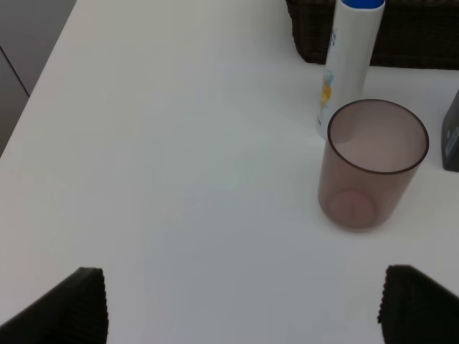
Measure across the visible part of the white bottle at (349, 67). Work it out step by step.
True size ≈ 3.4 cm
Edges: (326, 63), (367, 71)
Apparent size = √((367 - 326)² + (71 - 63)²) = 42 px
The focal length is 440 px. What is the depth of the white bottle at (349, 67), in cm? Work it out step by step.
Depth = focal length · true size / apparent size = 440 · 3.4 / 42 = 35.6 cm
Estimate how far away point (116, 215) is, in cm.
38.1
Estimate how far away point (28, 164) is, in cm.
41.7
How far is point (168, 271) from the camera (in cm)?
34.9
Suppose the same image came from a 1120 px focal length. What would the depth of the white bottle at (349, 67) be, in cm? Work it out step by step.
Depth = focal length · true size / apparent size = 1120 · 3.4 / 42 = 90.7 cm
